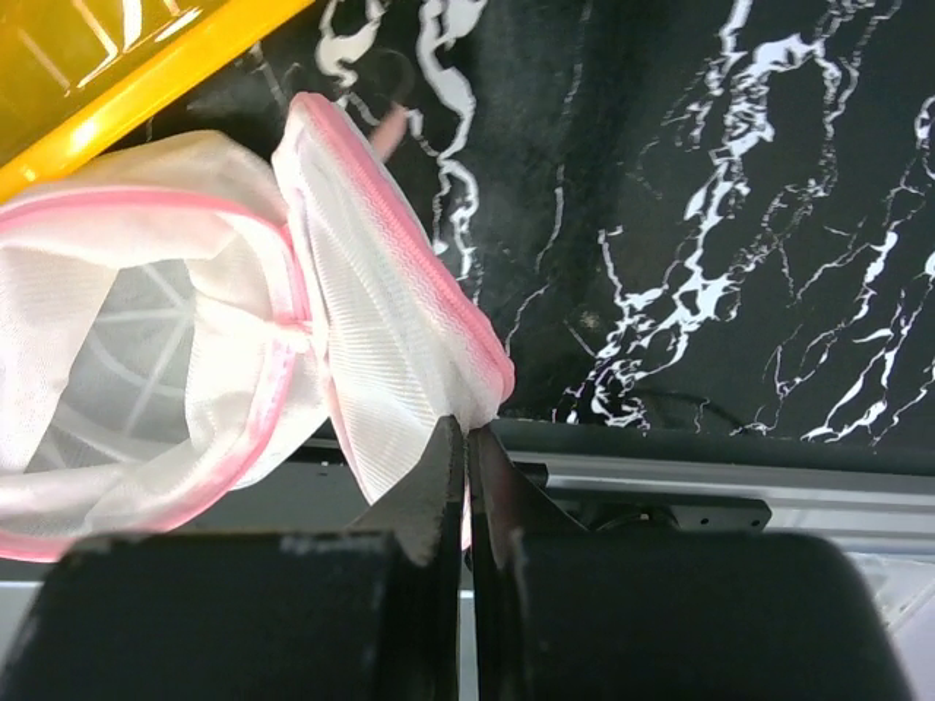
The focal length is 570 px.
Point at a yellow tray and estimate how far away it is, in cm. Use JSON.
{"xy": [89, 66], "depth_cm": 21.7}
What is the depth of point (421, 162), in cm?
25.2
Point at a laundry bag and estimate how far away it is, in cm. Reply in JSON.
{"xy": [206, 303], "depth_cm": 23.7}
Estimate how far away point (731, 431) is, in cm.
36.3
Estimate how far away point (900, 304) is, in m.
0.32
